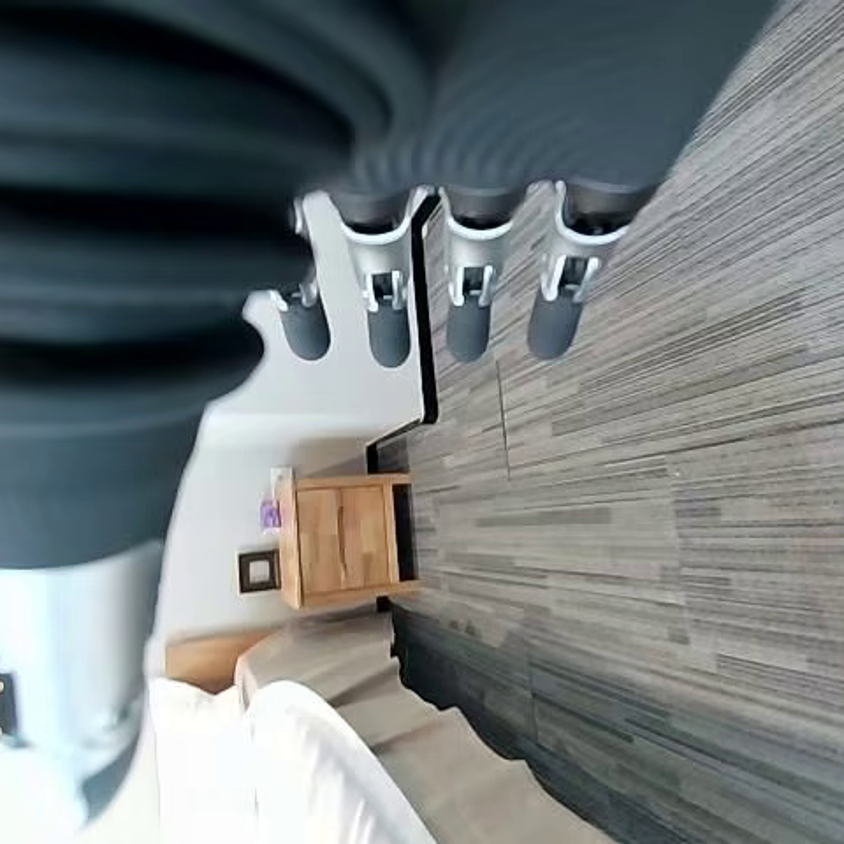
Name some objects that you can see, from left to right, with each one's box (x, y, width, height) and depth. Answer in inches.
- bed with white bedding: [151, 615, 461, 229]; 36.1 in
- dark picture frame: [237, 549, 43, 44]; 69.7 in
- small purple object: [260, 499, 21, 30]; 68.1 in
- wooden nightstand: [276, 475, 142, 133]; 63.2 in

